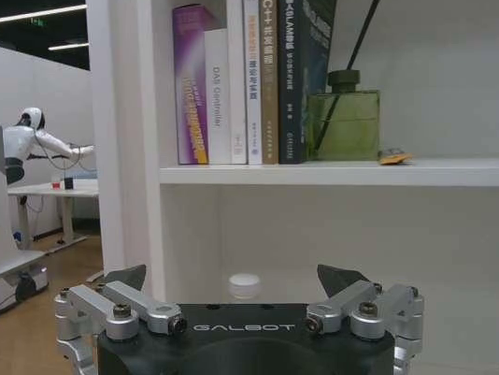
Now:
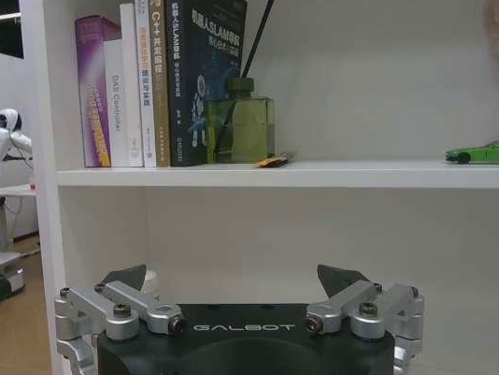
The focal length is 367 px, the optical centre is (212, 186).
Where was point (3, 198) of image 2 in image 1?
[25, 197]
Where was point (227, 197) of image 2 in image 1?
[309, 197]
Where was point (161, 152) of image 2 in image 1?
[268, 149]
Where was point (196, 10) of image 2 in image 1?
out of view
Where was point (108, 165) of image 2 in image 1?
[205, 162]
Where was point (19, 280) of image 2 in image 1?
[43, 278]
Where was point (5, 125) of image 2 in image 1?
[29, 124]
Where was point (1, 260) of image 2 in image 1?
[26, 259]
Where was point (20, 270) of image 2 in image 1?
[44, 269]
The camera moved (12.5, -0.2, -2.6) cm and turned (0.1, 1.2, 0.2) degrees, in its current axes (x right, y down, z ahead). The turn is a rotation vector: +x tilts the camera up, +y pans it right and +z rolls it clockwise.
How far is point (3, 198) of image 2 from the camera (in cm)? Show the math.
In image 1: (25, 197)
Lens distortion: small
Without the rotation = (25, 197) rotated by (-0.1, -1.2, -0.2) degrees = (15, 198)
Shift in x = 15 − 3 = 12 px
Pixels from centre = 15 − 212 = -197 px
Depth = (focal length × move right − pixels from centre × move ahead) ÷ shift = (367 × 12.5 − (-197) × (-2.6)) ÷ 12 = (4587.5 − 512.2) ÷ 12 = 4075.3 ÷ 12 = 339.6 cm
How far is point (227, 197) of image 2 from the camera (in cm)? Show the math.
In image 1: (309, 197)
Lens distortion: small
Without the rotation = (309, 197) rotated by (-0.1, -1.2, -0.2) degrees = (301, 197)
Shift in x = 301 − 227 = 74 px
Pixels from centre = 301 − 212 = 89 px
Depth = (focal length × move right − pixels from centre × move ahead) ÷ shift = (367 × 12.5 − 89 × (-2.6)) ÷ 74 = (4587.5 − (-231.4)) ÷ 74 = 4818.9 ÷ 74 = 65.1 cm
